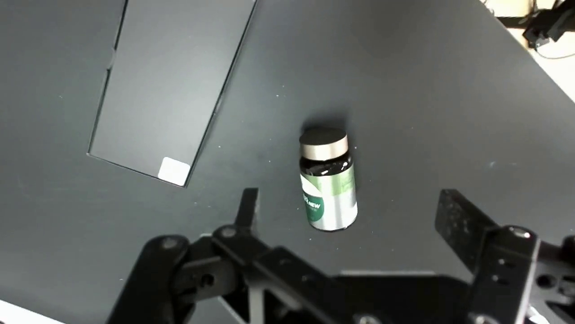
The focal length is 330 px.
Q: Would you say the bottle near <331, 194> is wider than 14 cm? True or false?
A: False
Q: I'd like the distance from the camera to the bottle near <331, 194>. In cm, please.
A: 38.6 cm
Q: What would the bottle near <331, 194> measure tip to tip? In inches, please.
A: 5.0 in
